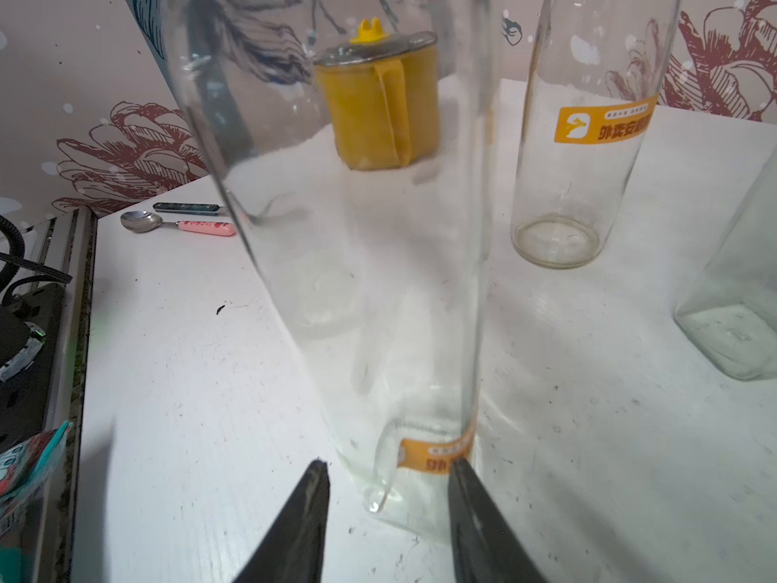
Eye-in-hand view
<question>Side offset from my fingertips to the tall corked bottle @ (767, 310)? Don't use digits.</question>
<answer>nine inches right</answer>
<question>How much should the hand move in the plane normal to the approach direction to point right at the orange label @ (602, 124)? Don't use digits.</question>
<answer>five inches right; three inches up</answer>
<question>How much approach distance remains between the fingertips and the orange label @ (602, 124)? Don't use digits.</question>
<answer>six inches</answer>
